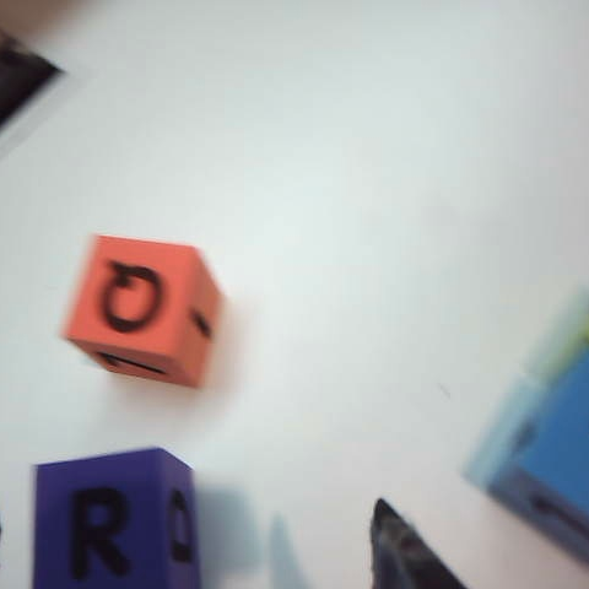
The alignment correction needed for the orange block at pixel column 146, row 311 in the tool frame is 2.9 centimetres left and 4.0 centimetres down.
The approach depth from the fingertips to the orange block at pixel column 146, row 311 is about 13.7 centimetres.
